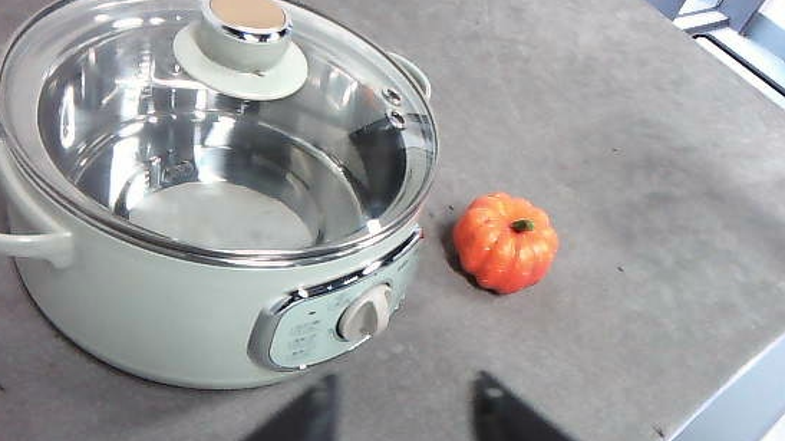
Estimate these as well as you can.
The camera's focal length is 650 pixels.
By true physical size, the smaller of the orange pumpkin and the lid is the orange pumpkin.
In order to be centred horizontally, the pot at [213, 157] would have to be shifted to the right.
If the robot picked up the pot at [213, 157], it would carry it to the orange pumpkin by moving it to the right in the frame.
